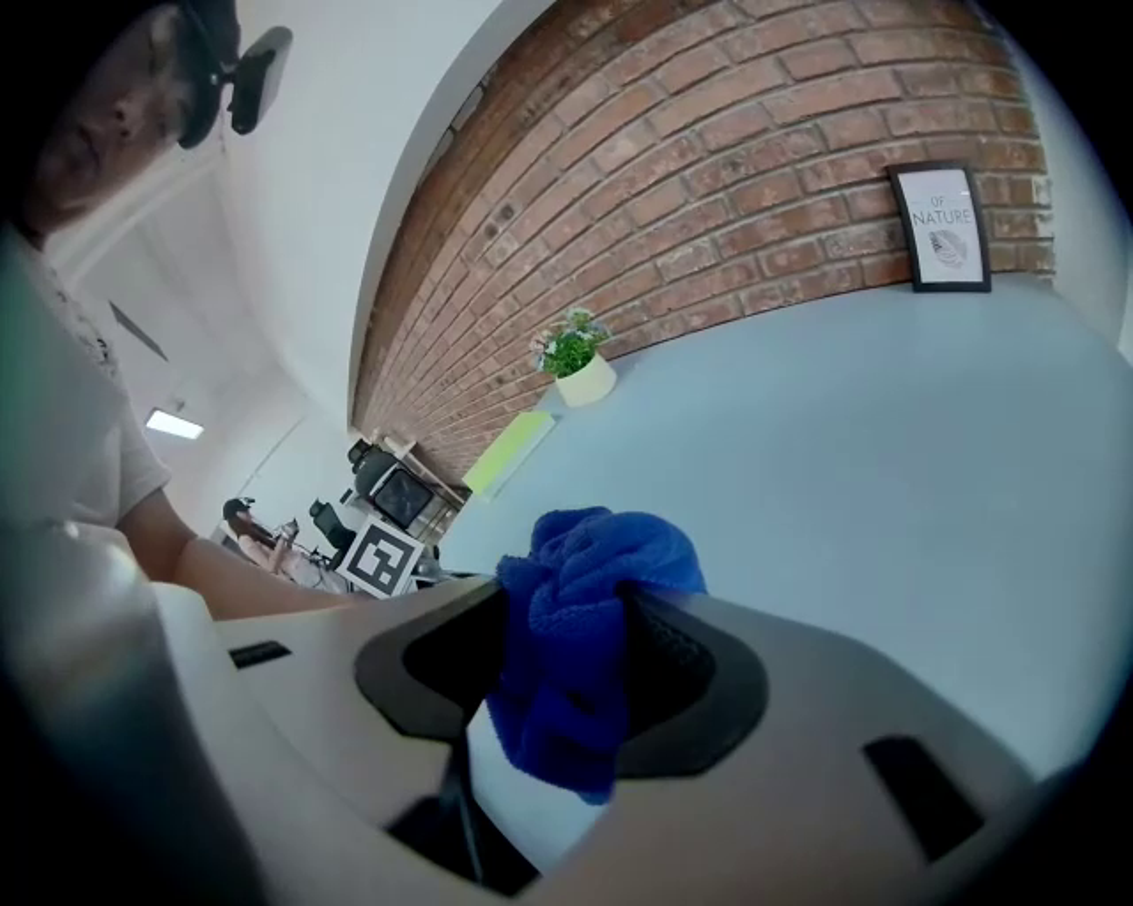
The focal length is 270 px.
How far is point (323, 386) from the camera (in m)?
2.135
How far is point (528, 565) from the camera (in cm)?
9.2
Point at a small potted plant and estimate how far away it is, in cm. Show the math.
Location: (563, 351)
Endpoints: (554, 325), (605, 393)
Size in the image = sqrt((605 - 554)**2 + (393 - 325)**2) = 85 px
True size ~ 17.4 cm
Depth = focal length * true size / size in the image = 270 * 17.4 / 85 = 55.3 cm
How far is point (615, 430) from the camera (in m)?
0.453
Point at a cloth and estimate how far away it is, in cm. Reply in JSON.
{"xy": [569, 671], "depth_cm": 7.1}
